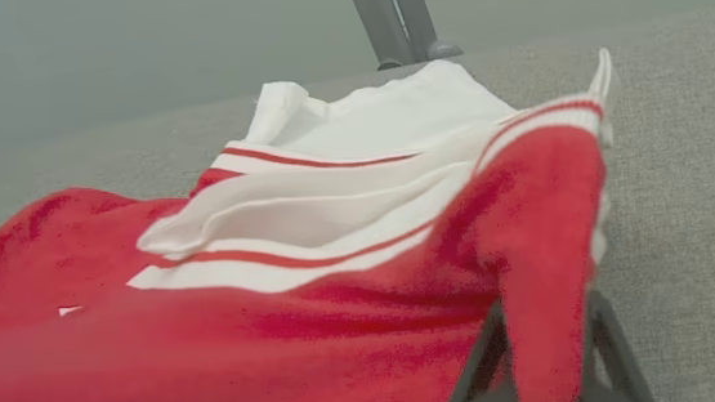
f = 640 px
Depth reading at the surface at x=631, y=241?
Estimated at 8.5 inches.
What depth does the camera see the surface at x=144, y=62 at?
It's roughly 30.3 inches from the lens.
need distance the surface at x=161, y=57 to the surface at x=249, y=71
I get 3.6 inches.
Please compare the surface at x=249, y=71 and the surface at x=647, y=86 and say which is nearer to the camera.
The surface at x=647, y=86.
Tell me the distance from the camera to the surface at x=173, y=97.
The camera is 31.1 inches from the surface at x=173, y=97.
